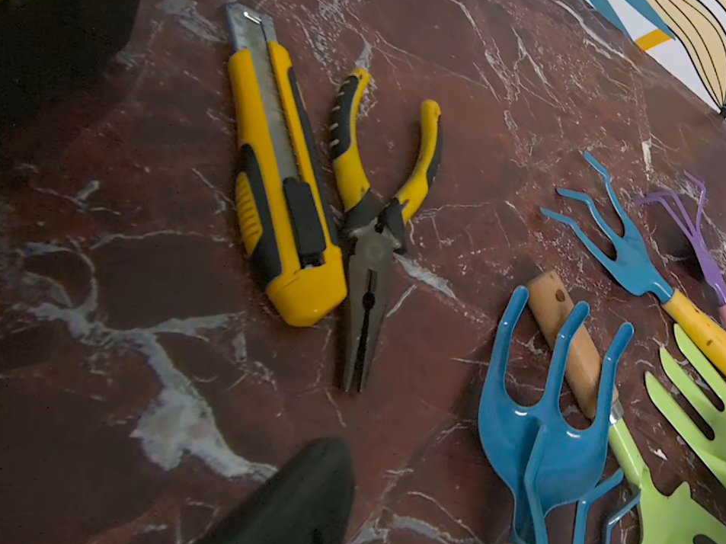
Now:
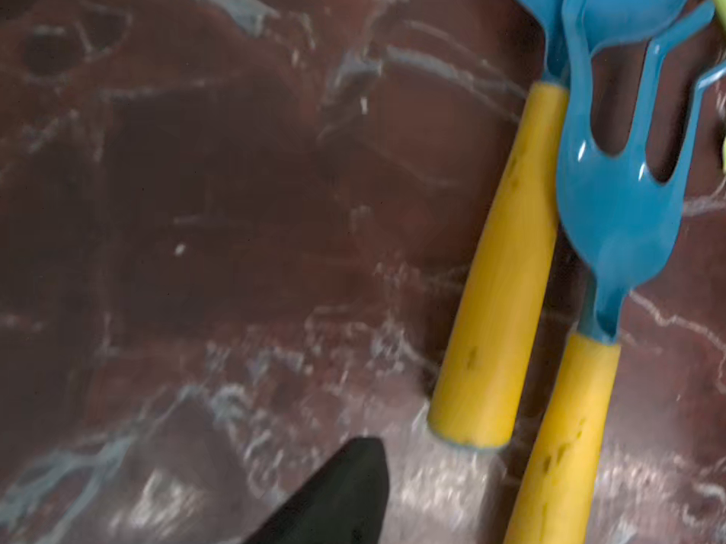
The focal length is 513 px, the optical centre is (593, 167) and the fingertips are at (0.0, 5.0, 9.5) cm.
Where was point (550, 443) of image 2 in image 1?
out of view
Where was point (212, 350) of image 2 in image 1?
out of view
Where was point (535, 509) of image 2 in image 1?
out of view
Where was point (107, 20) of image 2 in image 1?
[199, 514]
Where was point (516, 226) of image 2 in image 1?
out of view
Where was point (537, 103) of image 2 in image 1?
out of view
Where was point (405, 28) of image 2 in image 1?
[407, 497]
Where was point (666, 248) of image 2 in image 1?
out of view
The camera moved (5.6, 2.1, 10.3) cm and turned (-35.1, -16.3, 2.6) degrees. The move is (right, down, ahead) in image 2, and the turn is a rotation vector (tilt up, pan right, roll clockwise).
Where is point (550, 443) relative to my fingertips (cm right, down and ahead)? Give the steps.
Match in image 1: out of view, so can't triangulate
Depth by eye ~ 15.6 cm
Right of the camera ~ -1.3 cm
Down from the camera ~ 7.9 cm
From the fingertips = (right, down, depth) - fingertips = (-1.3, 7.9, 15.6) - (0.0, 5.0, 9.5) = (-1.3, 2.9, 6.1) cm
Would the fingertips close on that exact spot? no
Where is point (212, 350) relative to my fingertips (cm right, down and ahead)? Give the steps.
Match in image 1: out of view, so can't triangulate
Depth by eye ~ 14.0 cm
Right of the camera ~ -10.4 cm
Down from the camera ~ 4.7 cm
From the fingertips = (right, down, depth) - fingertips = (-10.4, 4.7, 14.0) - (0.0, 5.0, 9.5) = (-10.4, -0.3, 4.5) cm
Would the fingertips close on that exact spot? no
